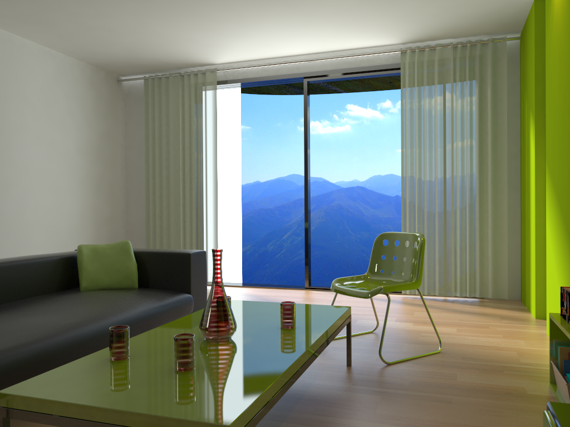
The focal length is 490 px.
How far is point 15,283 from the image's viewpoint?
2980 millimetres

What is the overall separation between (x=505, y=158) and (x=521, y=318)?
1.59 m

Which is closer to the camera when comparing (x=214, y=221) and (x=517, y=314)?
(x=517, y=314)

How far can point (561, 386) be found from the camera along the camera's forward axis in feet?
7.62

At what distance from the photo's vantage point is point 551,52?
3373 mm

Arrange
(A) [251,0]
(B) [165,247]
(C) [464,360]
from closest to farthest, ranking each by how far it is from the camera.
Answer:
(C) [464,360], (A) [251,0], (B) [165,247]

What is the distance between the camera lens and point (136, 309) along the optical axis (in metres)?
2.86

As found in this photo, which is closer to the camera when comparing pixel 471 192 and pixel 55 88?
pixel 471 192

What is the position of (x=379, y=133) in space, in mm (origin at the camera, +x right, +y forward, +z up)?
(2208, 11487, 1859)

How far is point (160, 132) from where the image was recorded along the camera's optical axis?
611 cm

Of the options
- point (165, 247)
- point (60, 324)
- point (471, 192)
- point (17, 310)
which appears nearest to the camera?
point (60, 324)

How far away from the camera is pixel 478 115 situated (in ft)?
16.1

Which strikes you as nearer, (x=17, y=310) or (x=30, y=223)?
(x=17, y=310)

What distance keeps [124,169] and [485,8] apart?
4513 mm

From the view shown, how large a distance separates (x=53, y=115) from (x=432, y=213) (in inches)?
162

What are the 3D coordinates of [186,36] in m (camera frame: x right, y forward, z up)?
(-0.97, 4.86, 1.75)

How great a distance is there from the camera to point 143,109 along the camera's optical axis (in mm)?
6302

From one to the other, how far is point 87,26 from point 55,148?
138 cm

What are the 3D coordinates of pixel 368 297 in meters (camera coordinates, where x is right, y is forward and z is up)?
(0.50, 2.99, -0.51)

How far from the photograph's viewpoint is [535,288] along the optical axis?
4076 millimetres

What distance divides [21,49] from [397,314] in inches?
173

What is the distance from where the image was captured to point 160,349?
2019 mm

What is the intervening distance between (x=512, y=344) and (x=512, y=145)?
2.38 metres
